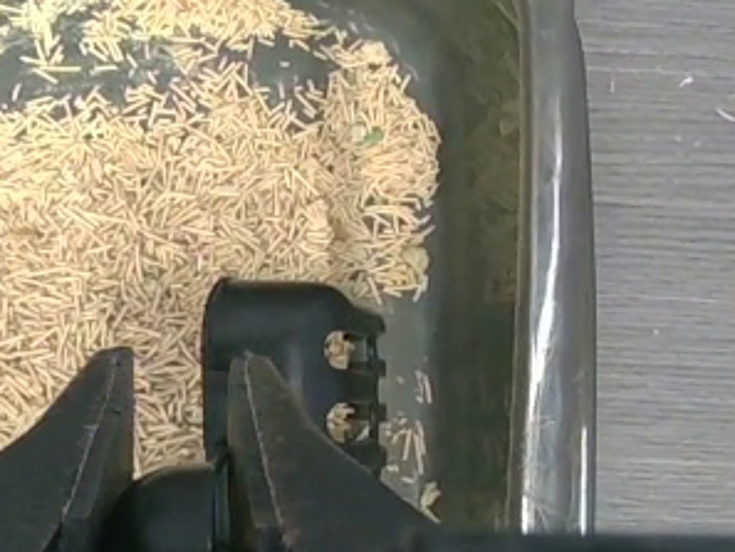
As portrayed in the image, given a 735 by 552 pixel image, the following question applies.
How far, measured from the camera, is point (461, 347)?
1.010ft

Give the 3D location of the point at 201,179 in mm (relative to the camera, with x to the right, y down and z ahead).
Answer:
(-53, -31, 307)

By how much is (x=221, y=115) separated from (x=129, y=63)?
1.37 inches

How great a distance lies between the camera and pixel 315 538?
0.079 m

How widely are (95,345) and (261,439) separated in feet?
0.648

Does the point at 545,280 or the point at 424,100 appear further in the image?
the point at 424,100

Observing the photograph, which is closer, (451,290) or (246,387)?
(246,387)

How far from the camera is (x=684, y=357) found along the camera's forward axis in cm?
33.7

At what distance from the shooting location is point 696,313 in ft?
1.115

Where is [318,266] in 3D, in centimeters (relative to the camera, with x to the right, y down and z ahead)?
(-1.6, -0.3, 31.2)

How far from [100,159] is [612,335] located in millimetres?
175

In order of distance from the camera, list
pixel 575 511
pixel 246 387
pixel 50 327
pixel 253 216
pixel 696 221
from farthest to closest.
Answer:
1. pixel 696 221
2. pixel 253 216
3. pixel 50 327
4. pixel 575 511
5. pixel 246 387

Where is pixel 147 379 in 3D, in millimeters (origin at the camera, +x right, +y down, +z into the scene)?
(-67, 32, 292)

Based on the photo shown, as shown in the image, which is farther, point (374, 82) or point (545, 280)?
point (374, 82)

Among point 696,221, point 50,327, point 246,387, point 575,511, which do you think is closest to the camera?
point 246,387

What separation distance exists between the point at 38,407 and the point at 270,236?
90 mm

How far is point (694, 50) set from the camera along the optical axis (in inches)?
13.84

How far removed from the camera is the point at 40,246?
0.951ft

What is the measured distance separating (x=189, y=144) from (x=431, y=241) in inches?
3.31

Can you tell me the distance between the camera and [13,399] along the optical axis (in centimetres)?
27.9

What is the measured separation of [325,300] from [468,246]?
50 mm

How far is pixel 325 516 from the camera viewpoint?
3.36 inches

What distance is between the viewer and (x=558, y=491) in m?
0.252
